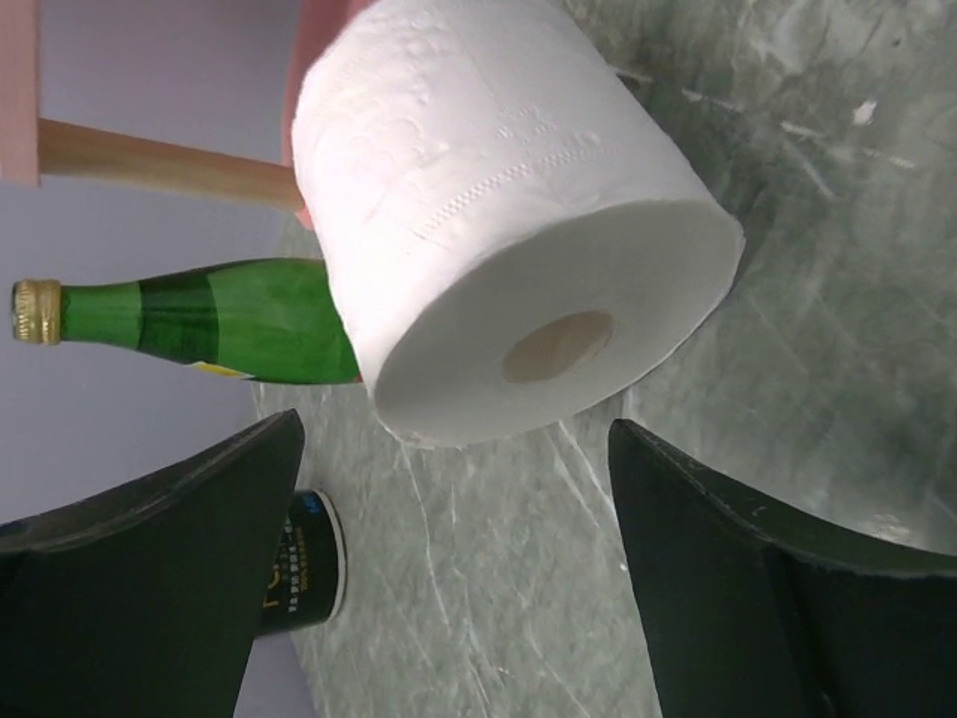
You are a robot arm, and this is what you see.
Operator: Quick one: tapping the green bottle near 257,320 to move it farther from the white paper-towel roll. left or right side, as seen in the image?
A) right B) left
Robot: A
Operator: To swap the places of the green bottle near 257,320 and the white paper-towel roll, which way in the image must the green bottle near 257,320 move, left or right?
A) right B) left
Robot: A
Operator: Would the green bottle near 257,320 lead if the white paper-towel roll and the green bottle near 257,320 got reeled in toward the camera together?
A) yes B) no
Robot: B
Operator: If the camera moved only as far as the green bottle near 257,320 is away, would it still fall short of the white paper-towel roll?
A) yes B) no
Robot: B
